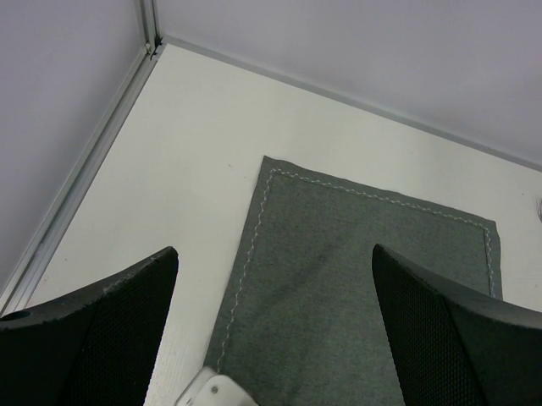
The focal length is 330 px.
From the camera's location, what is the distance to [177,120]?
601 mm

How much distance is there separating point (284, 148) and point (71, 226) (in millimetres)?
374

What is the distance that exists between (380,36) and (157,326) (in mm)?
617

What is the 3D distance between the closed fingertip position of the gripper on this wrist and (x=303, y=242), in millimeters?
414

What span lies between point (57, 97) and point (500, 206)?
0.816 m

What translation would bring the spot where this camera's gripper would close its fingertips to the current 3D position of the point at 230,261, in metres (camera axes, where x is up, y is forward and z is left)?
(-0.070, 0.372, 0.069)

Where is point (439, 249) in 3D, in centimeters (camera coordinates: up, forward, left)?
(-8.1, 60.9, -30.3)

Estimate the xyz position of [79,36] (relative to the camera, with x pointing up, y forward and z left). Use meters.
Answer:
(0.238, 0.463, 0.277)

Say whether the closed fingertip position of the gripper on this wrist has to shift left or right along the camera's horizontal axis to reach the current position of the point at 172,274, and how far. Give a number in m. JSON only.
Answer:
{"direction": "left", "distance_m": 0.042}

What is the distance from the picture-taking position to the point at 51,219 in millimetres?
502

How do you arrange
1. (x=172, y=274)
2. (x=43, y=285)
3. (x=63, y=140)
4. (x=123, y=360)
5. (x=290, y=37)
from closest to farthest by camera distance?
1. (x=123, y=360)
2. (x=172, y=274)
3. (x=43, y=285)
4. (x=63, y=140)
5. (x=290, y=37)

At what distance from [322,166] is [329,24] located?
249 mm

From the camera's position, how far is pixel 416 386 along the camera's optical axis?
0.100m

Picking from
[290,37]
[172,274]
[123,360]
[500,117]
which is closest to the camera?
[123,360]

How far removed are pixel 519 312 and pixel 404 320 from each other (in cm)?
4.1

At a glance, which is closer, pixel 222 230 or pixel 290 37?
pixel 222 230

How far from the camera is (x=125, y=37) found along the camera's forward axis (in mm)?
594

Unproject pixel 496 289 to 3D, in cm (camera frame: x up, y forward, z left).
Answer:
(-15.5, 60.1, -40.4)

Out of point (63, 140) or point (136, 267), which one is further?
point (63, 140)

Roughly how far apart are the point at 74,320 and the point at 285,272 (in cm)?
47.2

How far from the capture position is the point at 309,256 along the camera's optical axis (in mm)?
551

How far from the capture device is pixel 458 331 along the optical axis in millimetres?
76

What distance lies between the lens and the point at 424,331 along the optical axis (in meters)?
0.094

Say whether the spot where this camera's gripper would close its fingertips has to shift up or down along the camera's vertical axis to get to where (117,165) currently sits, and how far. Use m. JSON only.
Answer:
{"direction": "up", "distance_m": 0.084}

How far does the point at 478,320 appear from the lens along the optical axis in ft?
0.224

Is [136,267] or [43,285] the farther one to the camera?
[43,285]

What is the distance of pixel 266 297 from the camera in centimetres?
51.1
